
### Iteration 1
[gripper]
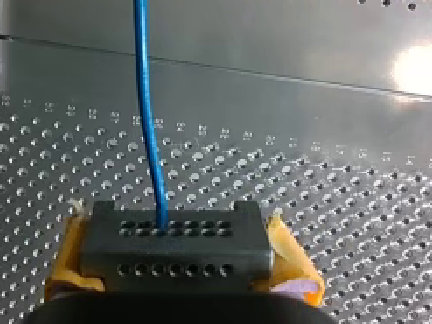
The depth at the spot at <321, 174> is 47.9 cm.
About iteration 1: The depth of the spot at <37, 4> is 43.9 cm.
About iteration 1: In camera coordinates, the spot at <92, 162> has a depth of 47.8 cm.

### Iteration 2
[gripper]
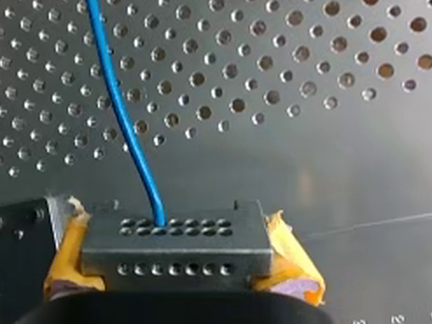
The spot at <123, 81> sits 31.5 cm from the camera.

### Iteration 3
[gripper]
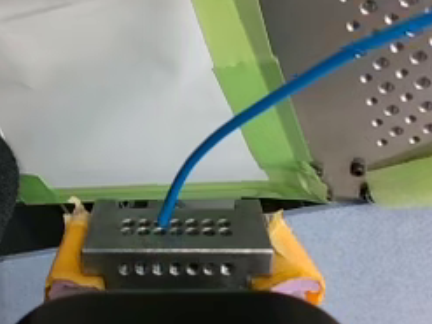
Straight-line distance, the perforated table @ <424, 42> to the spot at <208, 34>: 12.3 cm.
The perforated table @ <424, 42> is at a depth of 30.5 cm.
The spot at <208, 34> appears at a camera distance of 33.1 cm.
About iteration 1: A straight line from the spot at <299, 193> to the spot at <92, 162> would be 19.2 cm long.
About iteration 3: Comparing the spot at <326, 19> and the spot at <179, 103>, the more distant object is the spot at <179, 103>.
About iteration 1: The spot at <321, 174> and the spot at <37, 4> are 28.7 cm apart.
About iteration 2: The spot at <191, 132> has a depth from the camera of 31.3 cm.
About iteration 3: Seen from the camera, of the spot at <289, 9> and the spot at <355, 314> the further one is the spot at <355, 314>.
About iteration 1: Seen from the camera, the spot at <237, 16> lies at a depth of 44.2 cm.
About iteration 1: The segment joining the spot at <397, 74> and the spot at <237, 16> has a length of 14.2 cm.
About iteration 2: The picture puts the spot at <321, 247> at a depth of 30.1 cm.
